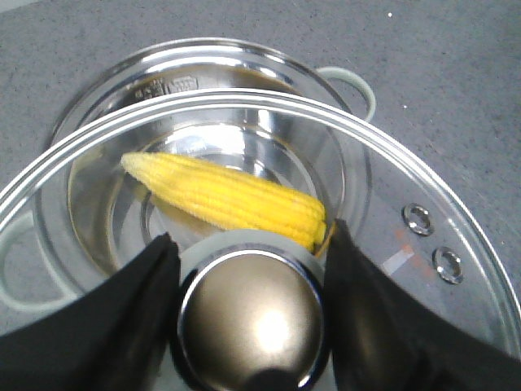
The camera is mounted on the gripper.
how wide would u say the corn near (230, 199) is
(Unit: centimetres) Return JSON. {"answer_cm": 4.2}
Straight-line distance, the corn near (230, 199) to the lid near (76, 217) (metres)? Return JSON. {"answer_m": 0.120}
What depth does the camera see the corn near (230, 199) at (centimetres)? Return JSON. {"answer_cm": 28.5}
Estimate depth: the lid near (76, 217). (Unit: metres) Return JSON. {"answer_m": 0.305}
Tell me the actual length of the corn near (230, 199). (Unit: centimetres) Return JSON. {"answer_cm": 15.9}
